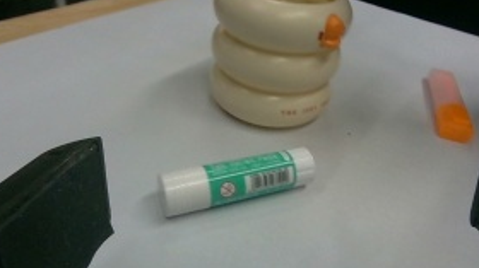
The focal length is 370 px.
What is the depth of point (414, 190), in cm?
26.3
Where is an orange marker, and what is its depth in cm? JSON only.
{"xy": [455, 128], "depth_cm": 31.2}
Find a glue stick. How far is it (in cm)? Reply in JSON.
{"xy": [202, 186], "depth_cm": 21.0}
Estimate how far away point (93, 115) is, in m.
0.284
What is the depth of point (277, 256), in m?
0.205
